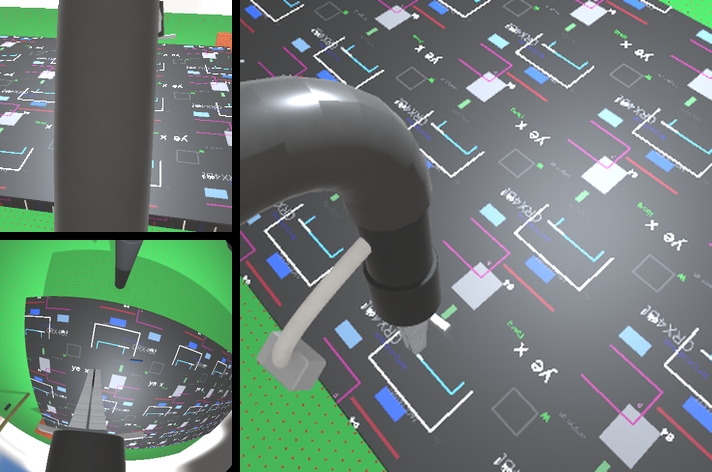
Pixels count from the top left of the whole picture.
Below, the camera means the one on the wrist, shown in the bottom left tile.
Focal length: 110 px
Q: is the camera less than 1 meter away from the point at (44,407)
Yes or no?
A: yes
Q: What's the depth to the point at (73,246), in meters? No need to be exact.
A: 0.58 meters
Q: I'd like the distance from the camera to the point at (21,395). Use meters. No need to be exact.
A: 1.33 meters
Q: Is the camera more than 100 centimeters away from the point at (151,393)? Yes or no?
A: no
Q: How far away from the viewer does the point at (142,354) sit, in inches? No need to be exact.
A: 13 inches
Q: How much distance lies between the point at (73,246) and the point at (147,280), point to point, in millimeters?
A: 820 millimeters
